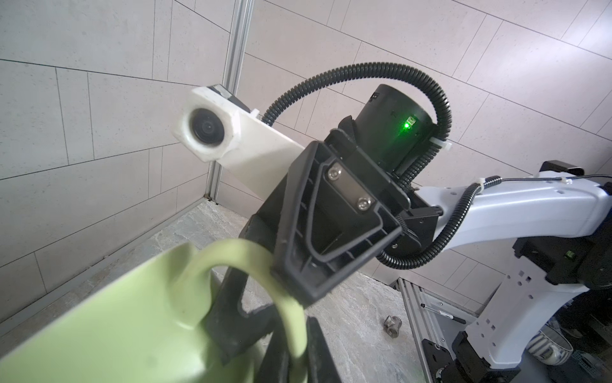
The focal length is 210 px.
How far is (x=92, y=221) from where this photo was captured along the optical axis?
0.400 meters

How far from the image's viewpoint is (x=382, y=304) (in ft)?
1.971

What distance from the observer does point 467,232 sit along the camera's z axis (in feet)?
0.770

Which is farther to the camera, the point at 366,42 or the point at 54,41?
the point at 366,42

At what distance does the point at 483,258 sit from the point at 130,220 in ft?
3.171

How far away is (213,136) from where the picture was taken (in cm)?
14.3

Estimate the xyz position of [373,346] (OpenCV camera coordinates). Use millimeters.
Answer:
(172, 306, 482)

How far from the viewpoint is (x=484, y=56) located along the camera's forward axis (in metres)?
0.491

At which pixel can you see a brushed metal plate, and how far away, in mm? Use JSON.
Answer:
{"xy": [349, 191], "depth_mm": 119}

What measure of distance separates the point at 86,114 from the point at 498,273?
105.1 cm

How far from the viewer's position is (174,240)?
20.89 inches

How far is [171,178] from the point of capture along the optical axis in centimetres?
55.8

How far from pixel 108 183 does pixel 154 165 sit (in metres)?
0.100

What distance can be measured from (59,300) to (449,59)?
35.32 inches

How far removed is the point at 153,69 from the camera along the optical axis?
39.7 cm

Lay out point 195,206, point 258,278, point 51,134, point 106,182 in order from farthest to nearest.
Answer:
1. point 195,206
2. point 106,182
3. point 51,134
4. point 258,278

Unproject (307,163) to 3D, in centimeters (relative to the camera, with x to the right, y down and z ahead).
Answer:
(0.5, -1.8, 10.9)

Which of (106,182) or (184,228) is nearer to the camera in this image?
(106,182)
